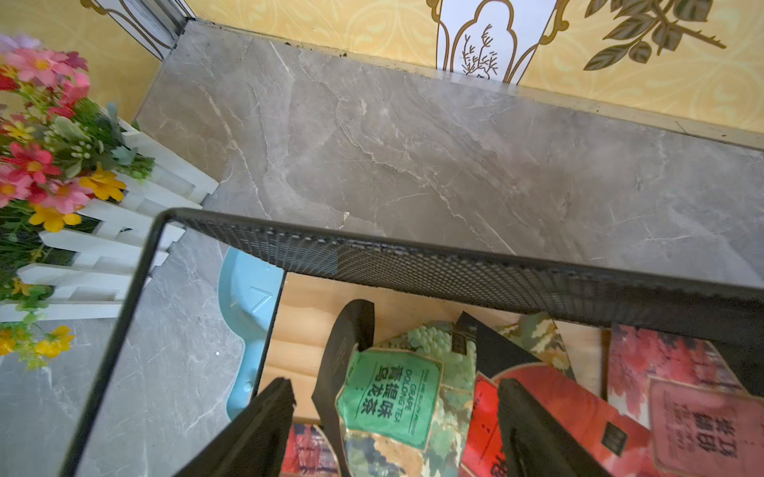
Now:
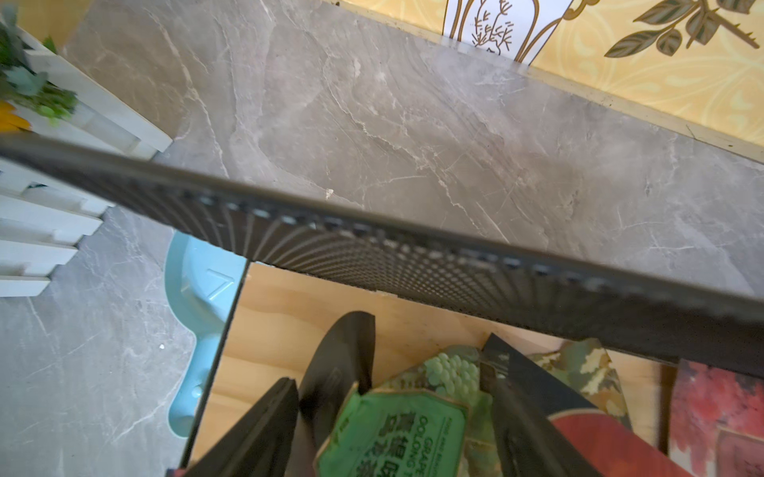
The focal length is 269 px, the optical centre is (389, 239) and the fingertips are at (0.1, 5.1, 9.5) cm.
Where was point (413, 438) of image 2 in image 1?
[402, 384]
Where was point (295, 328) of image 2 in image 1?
[320, 317]
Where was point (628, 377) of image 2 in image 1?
[574, 341]
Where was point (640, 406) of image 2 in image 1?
[587, 364]
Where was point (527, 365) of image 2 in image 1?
[491, 334]
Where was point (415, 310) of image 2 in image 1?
[406, 299]
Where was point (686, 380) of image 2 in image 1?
[619, 340]
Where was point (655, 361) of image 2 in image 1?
[595, 327]
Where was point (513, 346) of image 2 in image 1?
[481, 321]
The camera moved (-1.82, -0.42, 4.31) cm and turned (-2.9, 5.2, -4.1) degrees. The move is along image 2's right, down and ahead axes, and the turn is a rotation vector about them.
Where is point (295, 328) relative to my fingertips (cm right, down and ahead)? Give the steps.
Same point in image 1: (320, 317)
Lens distortion: small
With the camera's turn undone = (320, 317) rotated by (2.9, -5.2, 4.1) degrees = (289, 298)
Shift in y = 298 − 328 = -30 px
Pixels from centre = 298 − 239 = 59 px
Depth = (focal length × move down − pixels from centre × move ahead) ÷ shift = (269 × (-0.42) − 59 × 4.31) ÷ (-30) = (-112.98 − 254.29) ÷ (-30) = -367.27 ÷ (-30) = 12.2 cm
Right of the camera ≈ -4.3 cm
Down from the camera ≈ 3.8 cm
Offset = (right, down, depth) − fingertips = (-4.3, 3.8, 12.2) − (0.1, 5.1, 9.5) = (-4.4, -1.3, 2.7) cm
Would the fingertips close on that exact spot? no
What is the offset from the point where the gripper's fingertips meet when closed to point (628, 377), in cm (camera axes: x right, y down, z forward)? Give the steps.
Same point in image 1: (574, 341)
Lens distortion: small
With the camera's turn undone = (574, 341) rotated by (2.9, -5.2, 4.1) degrees = (531, 332)
Shift in x = 531 − 628 = -97 px
Pixels from centre = 531 − 389 = 142 px
Depth = (focal length × move right − pixels from centre × move ahead) ÷ shift = (269 × (-1.82) − 142 × 4.31) ÷ (-97) = (-489.58 − 612.02) ÷ (-97) = -1101.6 ÷ (-97) = 11.4 cm
Right of the camera ≈ 10.1 cm
Down from the camera ≈ 5.4 cm
Offset = (right, down, depth) − fingertips = (10.1, 5.4, 11.4) − (0.1, 5.1, 9.5) = (10.0, 0.3, 1.9) cm
Would the fingertips close on that exact spot? no
